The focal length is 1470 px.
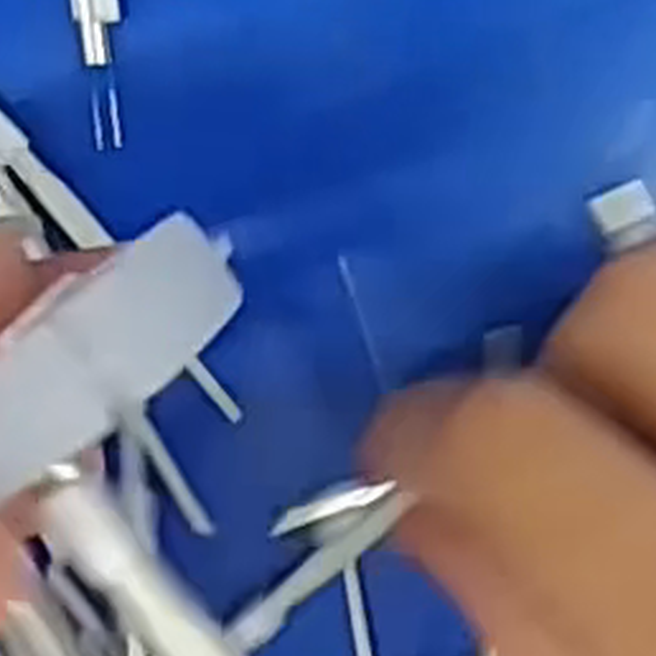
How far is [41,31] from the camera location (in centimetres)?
23.2

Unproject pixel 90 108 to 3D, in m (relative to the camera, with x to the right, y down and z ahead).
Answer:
(-0.038, -0.035, 0.233)

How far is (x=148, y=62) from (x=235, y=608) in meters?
0.090

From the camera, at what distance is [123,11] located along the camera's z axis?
9.10 inches

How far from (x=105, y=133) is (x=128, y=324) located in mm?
125

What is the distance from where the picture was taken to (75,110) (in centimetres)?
23.3

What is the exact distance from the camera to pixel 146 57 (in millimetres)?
233

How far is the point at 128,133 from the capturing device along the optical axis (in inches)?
9.22

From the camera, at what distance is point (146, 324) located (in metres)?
0.116

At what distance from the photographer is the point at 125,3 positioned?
9.11 inches

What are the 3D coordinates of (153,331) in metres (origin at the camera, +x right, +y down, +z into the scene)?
(-0.014, 0.000, 0.117)

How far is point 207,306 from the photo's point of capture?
0.398 ft

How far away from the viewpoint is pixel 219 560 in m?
0.242

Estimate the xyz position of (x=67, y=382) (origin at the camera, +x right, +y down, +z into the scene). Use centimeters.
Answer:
(-2.0, 0.4, 11.1)
